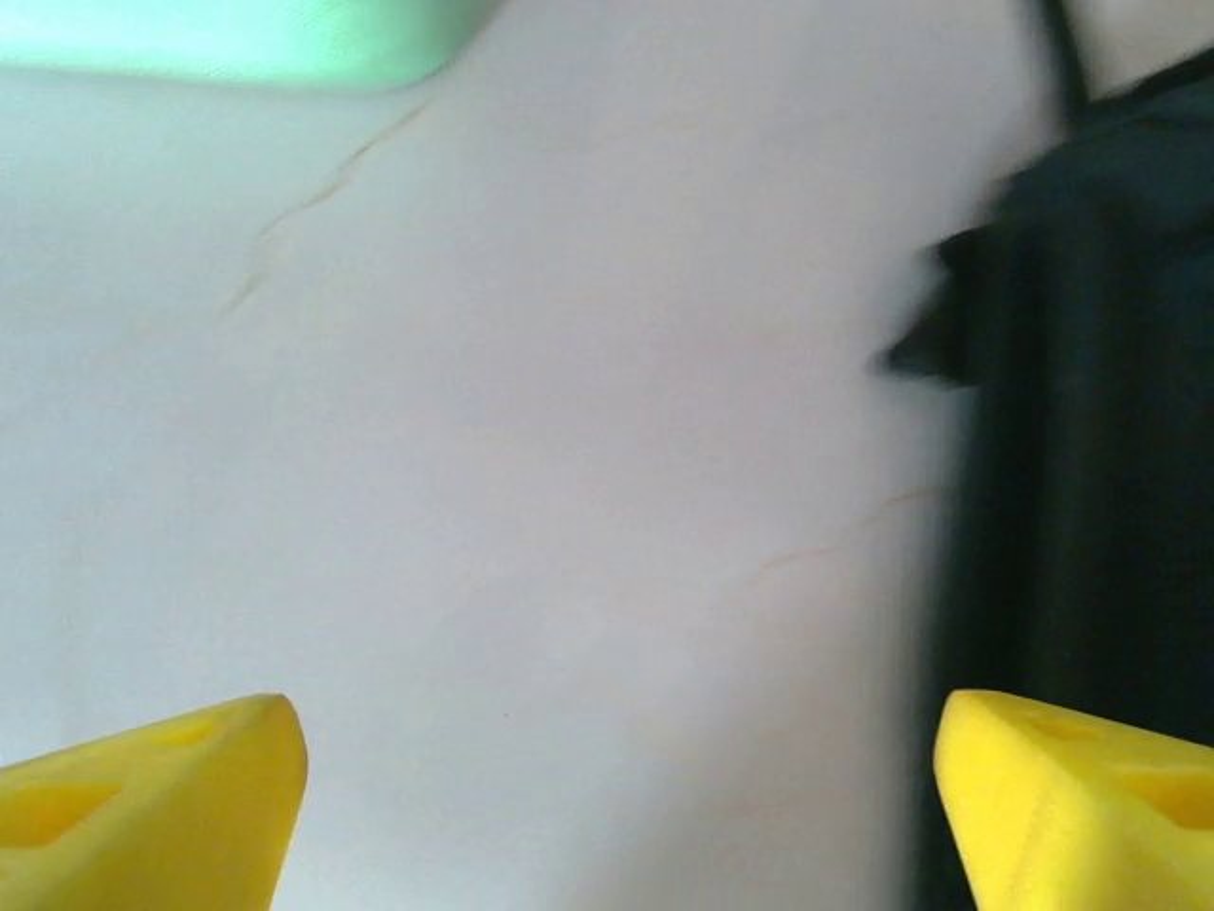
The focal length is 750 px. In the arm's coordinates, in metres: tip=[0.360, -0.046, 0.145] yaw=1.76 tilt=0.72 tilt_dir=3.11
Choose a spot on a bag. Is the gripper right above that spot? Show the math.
Bag: at (1072, 304)
Spot straight below the gripper: (536, 685)
Offset right in the picture ≈ 0.146 m
Offset up in the picture ≈ 0.103 m
Picture right, in the arm's axes = (cos(yaw), sin(yaw)) = (cos(1.76), sin(1.76)) = (-0.188, 0.982)
Picture up, in the arm's axes = (-sin(yaw), cos(yaw)) = (-0.982, -0.188)
Move = offset right · picture right + offset up · picture up = 0.146 · (-0.188, 0.982) + 0.103 · (-0.982, -0.188) = (-0.129, 0.124) m
Target = tip + move = (0.360, -0.046) + (-0.129, 0.124) = (0.231, 0.078) m
Distance to move = √((-0.129)² + 0.124²) = 0.179 m
Lined up (within 0.02 m)? 0.179 ≥ 0.02, so no
